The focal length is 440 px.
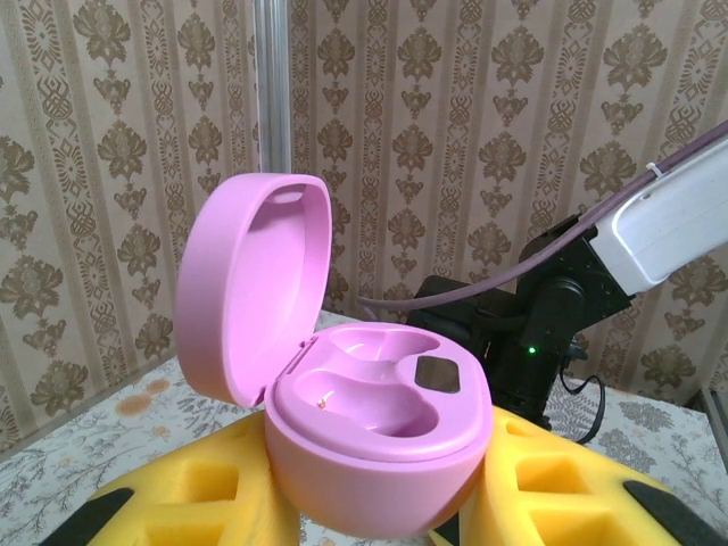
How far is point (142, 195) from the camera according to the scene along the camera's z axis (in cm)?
59.9

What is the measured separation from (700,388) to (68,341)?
857mm

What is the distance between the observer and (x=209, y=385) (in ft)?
0.257

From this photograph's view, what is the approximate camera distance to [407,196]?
73.3 cm

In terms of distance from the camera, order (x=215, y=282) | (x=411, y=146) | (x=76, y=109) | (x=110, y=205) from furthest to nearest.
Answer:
(x=411, y=146) → (x=110, y=205) → (x=76, y=109) → (x=215, y=282)

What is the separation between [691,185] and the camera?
0.865 ft

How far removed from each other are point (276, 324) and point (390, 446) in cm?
5.2

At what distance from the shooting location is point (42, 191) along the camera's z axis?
19.12 inches

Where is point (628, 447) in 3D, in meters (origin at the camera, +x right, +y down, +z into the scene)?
(0.308, 0.205, 0.518)

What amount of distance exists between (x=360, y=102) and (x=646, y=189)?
0.524m

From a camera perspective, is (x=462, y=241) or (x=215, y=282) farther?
(x=462, y=241)

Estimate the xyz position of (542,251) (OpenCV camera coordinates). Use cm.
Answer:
(11.9, -1.5, 30.1)

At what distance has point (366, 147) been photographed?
2.416ft

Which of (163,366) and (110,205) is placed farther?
(163,366)

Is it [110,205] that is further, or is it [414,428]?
[110,205]

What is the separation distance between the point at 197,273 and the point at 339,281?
0.785 meters

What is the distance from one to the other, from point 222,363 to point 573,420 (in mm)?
587

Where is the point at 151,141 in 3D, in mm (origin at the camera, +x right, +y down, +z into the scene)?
(-291, -178, 594)

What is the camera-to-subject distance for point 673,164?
0.908 feet

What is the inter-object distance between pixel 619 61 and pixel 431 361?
61.5 centimetres

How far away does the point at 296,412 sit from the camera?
7.5 centimetres

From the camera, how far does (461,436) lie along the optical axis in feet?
0.234

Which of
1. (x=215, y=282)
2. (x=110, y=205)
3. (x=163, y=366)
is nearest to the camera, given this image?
(x=215, y=282)
